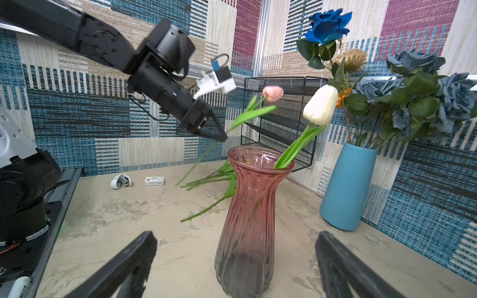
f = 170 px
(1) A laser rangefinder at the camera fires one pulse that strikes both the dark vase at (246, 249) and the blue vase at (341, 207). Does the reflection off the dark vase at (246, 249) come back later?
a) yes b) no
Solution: b
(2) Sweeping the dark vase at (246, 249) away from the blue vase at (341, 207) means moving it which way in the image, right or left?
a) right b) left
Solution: b
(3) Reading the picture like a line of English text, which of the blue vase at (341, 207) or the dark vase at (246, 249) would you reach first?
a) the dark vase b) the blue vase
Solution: a
